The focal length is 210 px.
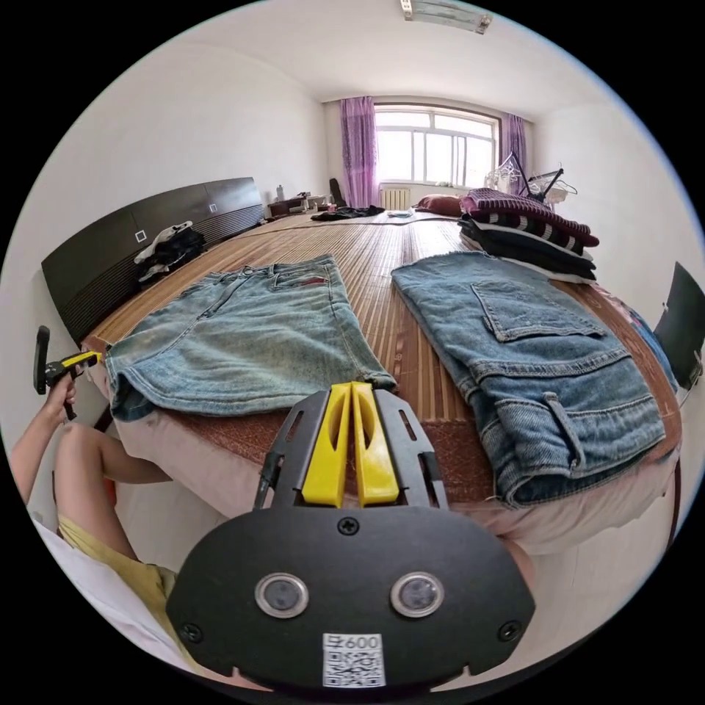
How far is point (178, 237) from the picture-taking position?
1.302 m

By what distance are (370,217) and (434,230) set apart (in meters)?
1.042

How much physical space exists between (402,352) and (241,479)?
38.6 centimetres

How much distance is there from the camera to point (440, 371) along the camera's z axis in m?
0.383

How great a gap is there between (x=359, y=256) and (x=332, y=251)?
0.577 ft

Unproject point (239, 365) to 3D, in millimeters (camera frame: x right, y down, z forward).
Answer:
(-248, 8, 435)

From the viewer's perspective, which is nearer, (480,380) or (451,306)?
(480,380)

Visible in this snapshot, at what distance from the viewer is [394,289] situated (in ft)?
2.074

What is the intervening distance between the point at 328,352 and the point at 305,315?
172mm

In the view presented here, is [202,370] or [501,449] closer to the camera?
[501,449]

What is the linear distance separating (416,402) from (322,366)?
0.629ft

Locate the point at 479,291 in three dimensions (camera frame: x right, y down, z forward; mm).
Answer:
(375, -200, 500)

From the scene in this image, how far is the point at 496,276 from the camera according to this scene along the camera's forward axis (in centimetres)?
56.6

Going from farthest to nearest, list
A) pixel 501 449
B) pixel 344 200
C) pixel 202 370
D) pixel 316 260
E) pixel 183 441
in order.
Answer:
pixel 344 200, pixel 316 260, pixel 202 370, pixel 183 441, pixel 501 449

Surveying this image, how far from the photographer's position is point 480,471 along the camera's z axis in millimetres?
241

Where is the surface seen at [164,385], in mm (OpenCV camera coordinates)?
(-447, 59, 386)

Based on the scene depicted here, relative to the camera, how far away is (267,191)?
3162mm

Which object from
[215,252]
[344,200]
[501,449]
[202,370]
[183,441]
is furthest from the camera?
[344,200]

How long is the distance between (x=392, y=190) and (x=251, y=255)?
6.249 meters

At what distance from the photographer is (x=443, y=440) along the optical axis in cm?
28.7

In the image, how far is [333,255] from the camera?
931mm

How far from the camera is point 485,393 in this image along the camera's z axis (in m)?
0.281
